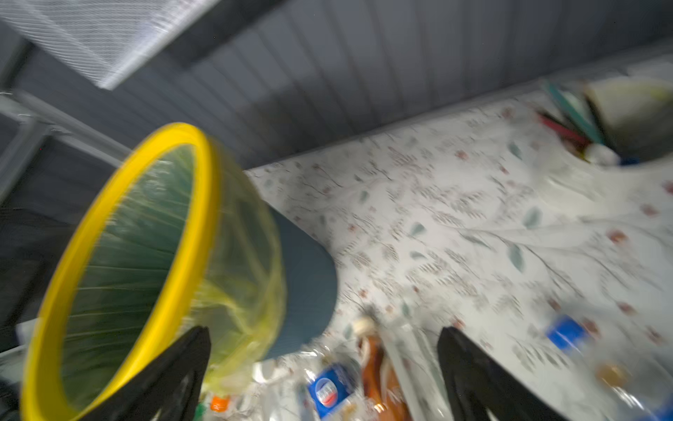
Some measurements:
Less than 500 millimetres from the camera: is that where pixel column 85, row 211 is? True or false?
false
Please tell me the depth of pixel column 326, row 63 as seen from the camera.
412 millimetres
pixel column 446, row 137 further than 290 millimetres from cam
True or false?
true
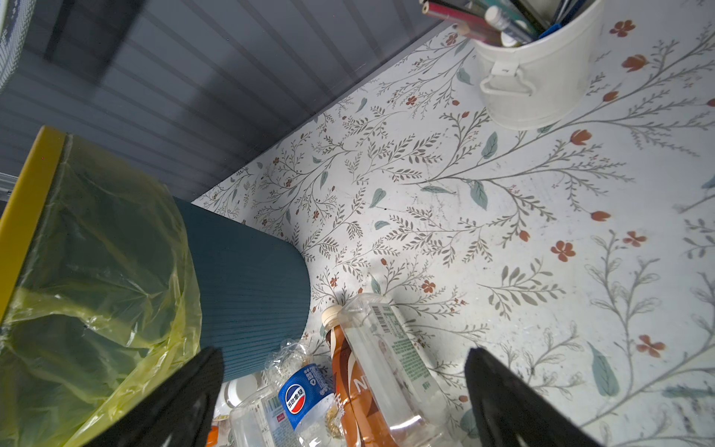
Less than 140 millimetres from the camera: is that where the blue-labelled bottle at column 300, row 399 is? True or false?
false
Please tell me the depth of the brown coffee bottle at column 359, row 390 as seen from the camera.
253 millimetres
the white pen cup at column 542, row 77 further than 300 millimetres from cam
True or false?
false
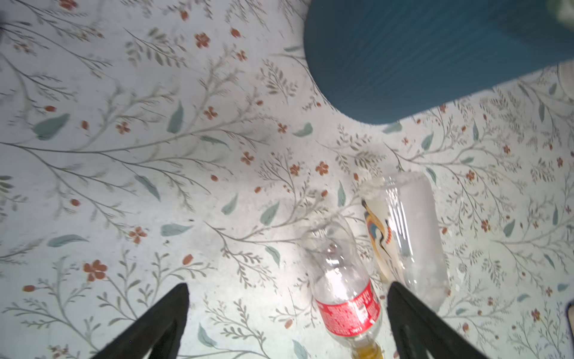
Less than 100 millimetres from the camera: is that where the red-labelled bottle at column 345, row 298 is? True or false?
false
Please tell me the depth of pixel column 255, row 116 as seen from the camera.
240 millimetres
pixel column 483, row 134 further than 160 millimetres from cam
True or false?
true
